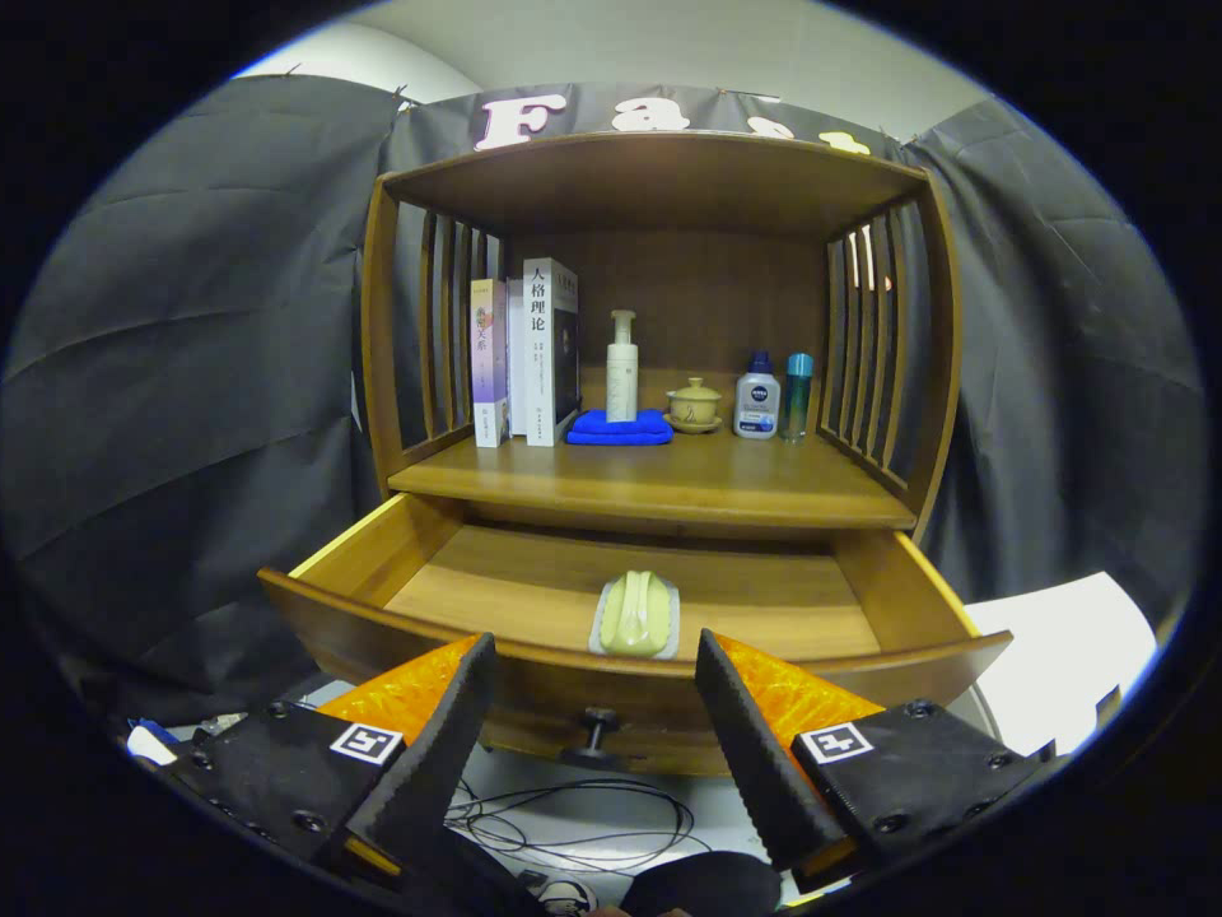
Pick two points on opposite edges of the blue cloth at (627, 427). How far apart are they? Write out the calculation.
Physical size ≈ 12.8 cm
Opposite edges: (572, 426), (672, 428)
Apparent size = sqrt((672 - 572)^2 + (428 - 426)^2) = 100 px
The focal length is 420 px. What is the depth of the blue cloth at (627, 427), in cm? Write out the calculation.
Depth = focal length * physical size / apparent size = 420 * 12.8 / 100 = 53.8 cm
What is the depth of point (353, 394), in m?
0.867
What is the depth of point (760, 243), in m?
0.533
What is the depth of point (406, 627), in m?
0.191
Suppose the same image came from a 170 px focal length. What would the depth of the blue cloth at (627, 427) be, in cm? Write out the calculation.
Depth = focal length * physical size / apparent size = 170 * 12.8 / 100 = 21.8 cm
